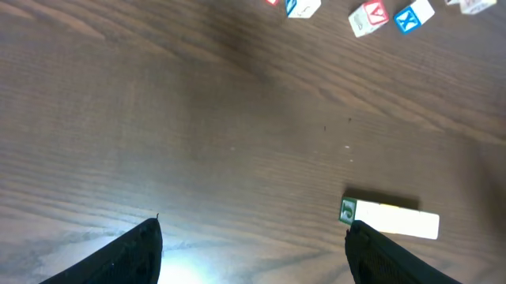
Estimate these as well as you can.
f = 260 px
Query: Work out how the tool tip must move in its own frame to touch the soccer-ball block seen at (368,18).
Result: 0.138 metres to the right / 0.072 metres up / 0.274 metres forward.
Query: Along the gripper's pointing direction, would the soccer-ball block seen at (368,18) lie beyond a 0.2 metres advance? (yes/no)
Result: Yes.
